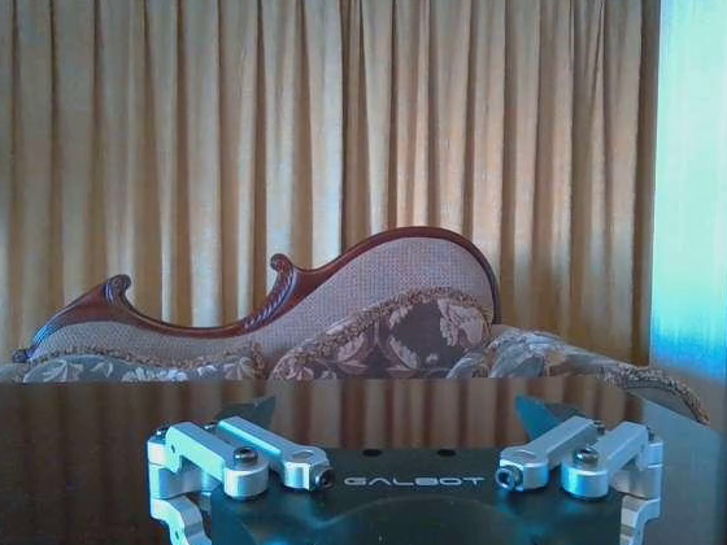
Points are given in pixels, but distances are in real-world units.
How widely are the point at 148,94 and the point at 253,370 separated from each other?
1432mm

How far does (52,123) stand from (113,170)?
321 millimetres

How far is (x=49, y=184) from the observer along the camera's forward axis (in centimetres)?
225.6

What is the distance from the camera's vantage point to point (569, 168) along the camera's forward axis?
8.148 feet

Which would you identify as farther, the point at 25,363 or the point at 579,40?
the point at 579,40

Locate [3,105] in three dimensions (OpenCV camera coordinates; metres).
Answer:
(-1.556, -0.721, 2.227)

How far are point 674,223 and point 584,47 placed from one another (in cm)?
106.3

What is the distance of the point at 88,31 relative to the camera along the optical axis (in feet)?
7.389

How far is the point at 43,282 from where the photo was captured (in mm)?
2274

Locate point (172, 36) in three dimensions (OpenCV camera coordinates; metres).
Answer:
(-0.847, -1.045, 2.283)

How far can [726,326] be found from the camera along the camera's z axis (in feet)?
5.493

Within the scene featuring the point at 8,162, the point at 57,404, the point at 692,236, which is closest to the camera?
the point at 57,404

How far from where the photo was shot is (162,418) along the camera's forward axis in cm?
50.4

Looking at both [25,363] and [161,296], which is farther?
[161,296]

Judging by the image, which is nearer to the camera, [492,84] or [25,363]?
[25,363]

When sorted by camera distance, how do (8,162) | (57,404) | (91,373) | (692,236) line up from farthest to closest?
(8,162), (692,236), (91,373), (57,404)

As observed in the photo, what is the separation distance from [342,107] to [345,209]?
1.519 ft

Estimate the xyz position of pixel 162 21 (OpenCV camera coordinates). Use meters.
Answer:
(-0.886, -1.112, 2.280)

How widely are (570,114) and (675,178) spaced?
689 mm

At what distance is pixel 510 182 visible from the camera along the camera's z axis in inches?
97.30

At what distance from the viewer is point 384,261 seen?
5.998 ft

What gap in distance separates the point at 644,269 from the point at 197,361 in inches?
83.86

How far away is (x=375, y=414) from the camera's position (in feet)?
1.717
